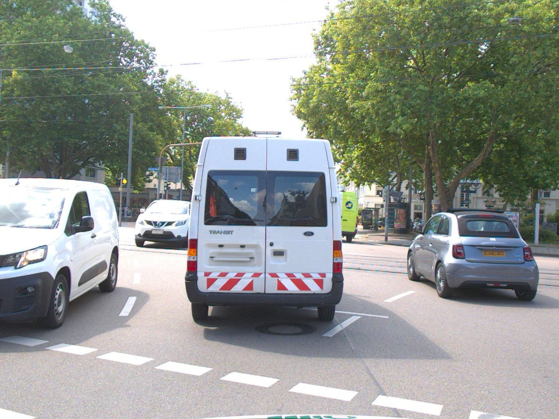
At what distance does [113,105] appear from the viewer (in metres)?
50.8

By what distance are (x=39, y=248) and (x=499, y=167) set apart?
1668 inches

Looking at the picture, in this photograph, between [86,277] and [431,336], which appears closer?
[431,336]

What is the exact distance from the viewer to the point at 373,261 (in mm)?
16392

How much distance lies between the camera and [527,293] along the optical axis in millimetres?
9988

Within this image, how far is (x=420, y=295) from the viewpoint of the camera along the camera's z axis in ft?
33.0

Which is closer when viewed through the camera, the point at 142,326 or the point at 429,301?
the point at 142,326

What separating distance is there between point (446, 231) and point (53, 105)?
4550 centimetres

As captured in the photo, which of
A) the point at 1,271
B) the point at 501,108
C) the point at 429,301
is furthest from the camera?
the point at 501,108

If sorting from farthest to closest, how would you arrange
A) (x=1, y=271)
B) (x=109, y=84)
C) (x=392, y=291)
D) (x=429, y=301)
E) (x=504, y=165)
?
(x=109, y=84)
(x=504, y=165)
(x=392, y=291)
(x=429, y=301)
(x=1, y=271)

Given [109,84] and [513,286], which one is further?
[109,84]

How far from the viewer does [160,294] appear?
948 cm

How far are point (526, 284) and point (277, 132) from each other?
17.3 feet

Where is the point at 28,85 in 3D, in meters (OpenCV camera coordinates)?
(-21.09, -9.96, 47.50)

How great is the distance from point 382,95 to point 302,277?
90.6ft

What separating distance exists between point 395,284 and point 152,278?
491cm

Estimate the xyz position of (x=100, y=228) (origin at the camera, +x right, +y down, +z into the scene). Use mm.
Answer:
(-2519, 255, 7930)

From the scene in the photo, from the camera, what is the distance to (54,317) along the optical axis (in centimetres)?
703

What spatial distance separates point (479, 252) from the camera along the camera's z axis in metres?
9.50

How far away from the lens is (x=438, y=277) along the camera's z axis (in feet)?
34.5

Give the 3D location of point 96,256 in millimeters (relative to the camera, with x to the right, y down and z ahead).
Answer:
(-2665, 658, 8220)

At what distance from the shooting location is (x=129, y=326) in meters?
6.99

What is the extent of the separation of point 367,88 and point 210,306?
90.2ft
